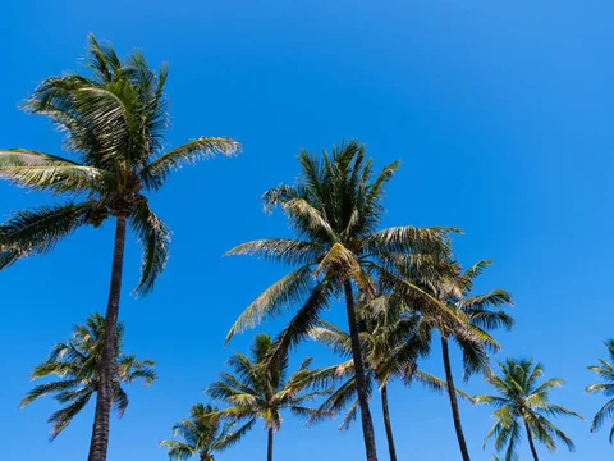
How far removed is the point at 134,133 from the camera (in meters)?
11.0

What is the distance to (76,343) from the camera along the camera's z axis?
22650 millimetres

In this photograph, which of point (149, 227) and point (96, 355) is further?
point (96, 355)

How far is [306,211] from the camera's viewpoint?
44.0 ft

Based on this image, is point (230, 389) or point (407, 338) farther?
point (230, 389)

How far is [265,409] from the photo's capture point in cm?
2541

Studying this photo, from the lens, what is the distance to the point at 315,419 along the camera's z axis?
69.6 ft

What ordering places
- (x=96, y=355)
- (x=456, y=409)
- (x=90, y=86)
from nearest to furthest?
(x=90, y=86), (x=456, y=409), (x=96, y=355)

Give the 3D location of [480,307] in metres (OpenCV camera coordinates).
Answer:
(7.57, 3.37, 20.95)

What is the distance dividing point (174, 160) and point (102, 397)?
571 cm

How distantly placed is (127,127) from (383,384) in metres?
15.0

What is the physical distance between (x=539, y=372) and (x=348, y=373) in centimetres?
1480

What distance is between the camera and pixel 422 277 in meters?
14.1

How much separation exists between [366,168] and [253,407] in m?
15.9

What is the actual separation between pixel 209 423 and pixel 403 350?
12639 millimetres

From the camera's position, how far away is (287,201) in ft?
49.4

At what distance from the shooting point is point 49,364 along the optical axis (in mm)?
21591

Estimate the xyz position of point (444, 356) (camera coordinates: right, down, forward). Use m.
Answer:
(5.57, 5.10, 19.43)

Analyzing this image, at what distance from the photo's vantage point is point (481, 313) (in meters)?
20.8

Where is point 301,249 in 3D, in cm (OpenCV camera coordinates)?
(-17, 56, 1436)

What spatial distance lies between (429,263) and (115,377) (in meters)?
17.7

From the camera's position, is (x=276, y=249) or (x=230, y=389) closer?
(x=276, y=249)

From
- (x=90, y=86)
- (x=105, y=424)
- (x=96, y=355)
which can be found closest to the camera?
(x=105, y=424)
